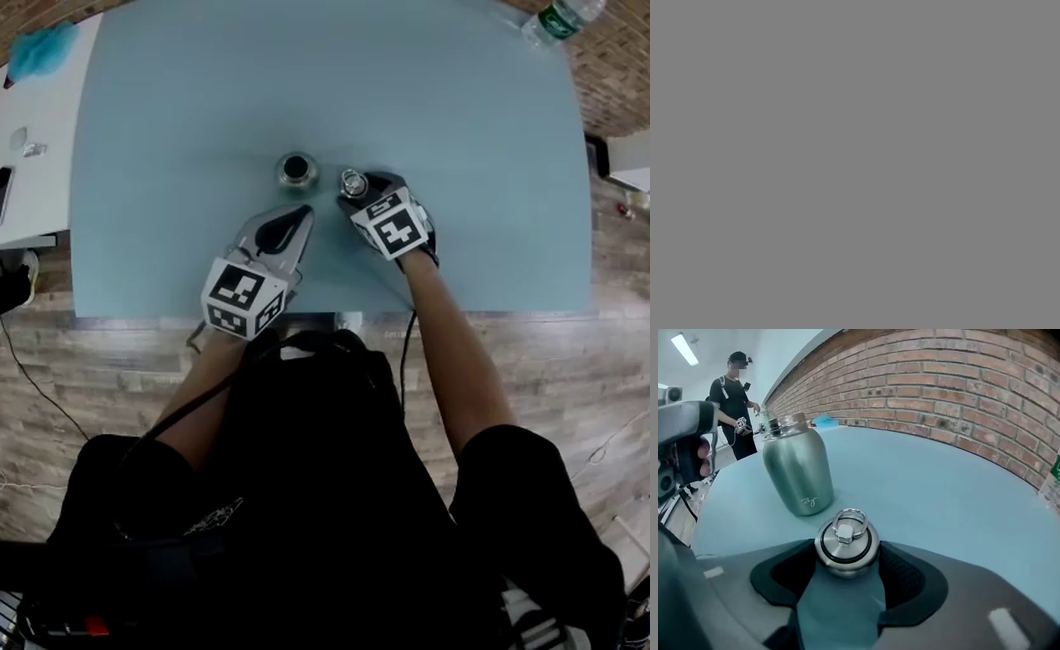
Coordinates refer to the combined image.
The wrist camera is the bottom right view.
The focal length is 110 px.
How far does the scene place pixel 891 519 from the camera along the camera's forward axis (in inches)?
5.50

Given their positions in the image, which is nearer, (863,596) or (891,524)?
(863,596)

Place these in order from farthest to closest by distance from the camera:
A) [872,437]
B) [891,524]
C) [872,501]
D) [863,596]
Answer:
[872,437] > [872,501] > [891,524] > [863,596]

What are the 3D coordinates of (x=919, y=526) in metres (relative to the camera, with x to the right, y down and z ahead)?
(0.074, 0.045, 0.131)

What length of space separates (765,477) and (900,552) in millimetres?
297

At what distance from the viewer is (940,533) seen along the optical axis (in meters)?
0.120

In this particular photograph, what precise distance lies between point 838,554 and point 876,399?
2.259 ft

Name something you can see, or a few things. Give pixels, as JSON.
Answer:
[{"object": "brick wall", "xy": [971, 381]}, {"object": "person", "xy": [736, 403]}]

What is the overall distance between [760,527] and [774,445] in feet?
0.371

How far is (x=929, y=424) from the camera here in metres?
0.421

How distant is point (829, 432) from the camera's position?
1.905 feet

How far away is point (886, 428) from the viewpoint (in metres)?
0.567

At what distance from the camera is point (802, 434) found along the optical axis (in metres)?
0.098

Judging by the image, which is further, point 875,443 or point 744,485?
point 875,443

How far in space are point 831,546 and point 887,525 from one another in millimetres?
78

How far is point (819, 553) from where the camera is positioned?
3.08 inches

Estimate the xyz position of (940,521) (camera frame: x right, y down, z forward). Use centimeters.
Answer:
(10.8, 4.2, 13.4)

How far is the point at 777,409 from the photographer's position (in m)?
1.541
